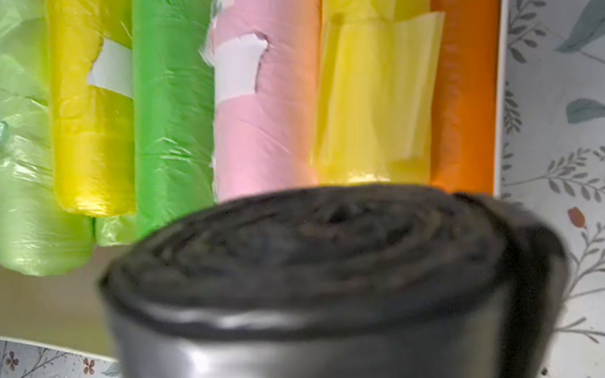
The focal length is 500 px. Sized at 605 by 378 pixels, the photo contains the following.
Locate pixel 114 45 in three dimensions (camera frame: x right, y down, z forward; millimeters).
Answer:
(-93, -65, 270)

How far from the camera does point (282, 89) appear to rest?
21.8 centimetres

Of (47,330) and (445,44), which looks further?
(47,330)

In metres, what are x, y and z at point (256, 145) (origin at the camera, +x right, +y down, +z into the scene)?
(-0.019, -0.016, 0.216)

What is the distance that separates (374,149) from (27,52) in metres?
0.200

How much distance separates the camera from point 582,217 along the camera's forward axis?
0.761ft

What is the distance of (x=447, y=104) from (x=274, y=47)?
0.077 metres

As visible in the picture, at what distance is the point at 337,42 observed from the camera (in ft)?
0.678

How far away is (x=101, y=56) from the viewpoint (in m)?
0.268

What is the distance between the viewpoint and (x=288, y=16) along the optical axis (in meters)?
0.221

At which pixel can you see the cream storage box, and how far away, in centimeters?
[17, 304], 34.9 centimeters

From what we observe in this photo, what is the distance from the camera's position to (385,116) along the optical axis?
195 millimetres

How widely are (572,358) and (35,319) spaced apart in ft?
1.060

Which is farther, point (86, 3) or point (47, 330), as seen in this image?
point (47, 330)

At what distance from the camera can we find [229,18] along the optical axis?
22.9cm

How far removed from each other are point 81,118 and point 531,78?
0.227 meters

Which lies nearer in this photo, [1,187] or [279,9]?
[279,9]

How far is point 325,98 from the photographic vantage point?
8.15 inches
